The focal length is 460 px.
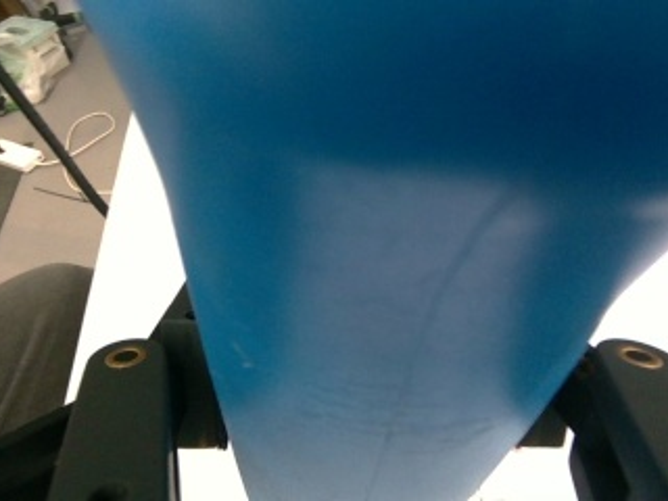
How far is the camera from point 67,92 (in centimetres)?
213.0

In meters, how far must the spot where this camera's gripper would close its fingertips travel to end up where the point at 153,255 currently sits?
0.277

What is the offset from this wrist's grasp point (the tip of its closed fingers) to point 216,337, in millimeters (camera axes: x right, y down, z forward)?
(-19, 6, -50)

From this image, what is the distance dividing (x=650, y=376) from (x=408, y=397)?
38mm

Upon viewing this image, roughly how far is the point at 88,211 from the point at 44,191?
23.8cm

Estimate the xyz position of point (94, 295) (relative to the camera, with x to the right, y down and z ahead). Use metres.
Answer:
(-0.179, 0.034, 0.329)

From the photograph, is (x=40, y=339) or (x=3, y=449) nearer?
(x=3, y=449)

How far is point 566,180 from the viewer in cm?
4.2

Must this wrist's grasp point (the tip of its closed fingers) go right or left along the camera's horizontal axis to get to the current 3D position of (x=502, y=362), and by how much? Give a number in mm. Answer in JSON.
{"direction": "right", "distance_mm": 19}

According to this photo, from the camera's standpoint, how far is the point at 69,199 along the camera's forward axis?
1.531 m

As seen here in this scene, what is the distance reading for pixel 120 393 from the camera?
62 mm

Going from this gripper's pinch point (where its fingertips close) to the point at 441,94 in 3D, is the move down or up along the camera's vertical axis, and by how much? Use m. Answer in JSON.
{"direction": "up", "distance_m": 0.019}

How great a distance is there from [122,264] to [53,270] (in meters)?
0.147

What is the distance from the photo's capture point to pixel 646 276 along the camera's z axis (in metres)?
0.321

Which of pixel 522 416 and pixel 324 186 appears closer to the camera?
pixel 324 186

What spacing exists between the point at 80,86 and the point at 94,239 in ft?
3.918

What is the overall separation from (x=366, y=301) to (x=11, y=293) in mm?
469

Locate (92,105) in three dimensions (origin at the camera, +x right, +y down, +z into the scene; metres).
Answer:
(-1.119, -0.673, 2.032)

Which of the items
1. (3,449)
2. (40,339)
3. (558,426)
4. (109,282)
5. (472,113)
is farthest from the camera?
(40,339)

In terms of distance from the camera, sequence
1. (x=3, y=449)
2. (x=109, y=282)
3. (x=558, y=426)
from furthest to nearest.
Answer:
1. (x=109, y=282)
2. (x=558, y=426)
3. (x=3, y=449)

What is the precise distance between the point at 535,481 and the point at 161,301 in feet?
0.839

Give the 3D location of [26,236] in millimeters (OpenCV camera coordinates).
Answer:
(-1005, -44, 1417)

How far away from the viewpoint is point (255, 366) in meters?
0.063

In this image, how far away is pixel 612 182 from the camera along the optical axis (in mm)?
42

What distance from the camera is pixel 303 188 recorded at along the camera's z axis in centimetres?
4.2

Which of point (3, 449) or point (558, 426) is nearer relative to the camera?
point (3, 449)

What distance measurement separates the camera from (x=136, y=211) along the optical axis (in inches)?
15.09
